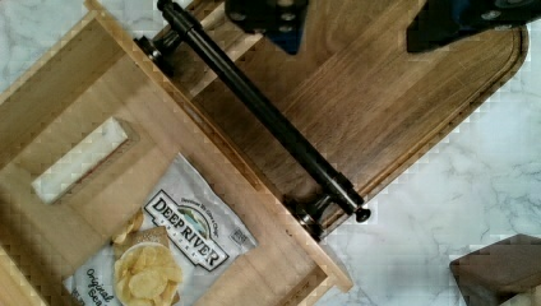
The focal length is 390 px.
Based on the photo, the length of the small white block seen at 79,158 is estimated at 112 millimeters.
From where the picture was taken, the dark wooden tray seen at 383,96 is about 441 millimeters away.
The small white block seen at 79,158 has a depth from the camera of 417 millimeters.
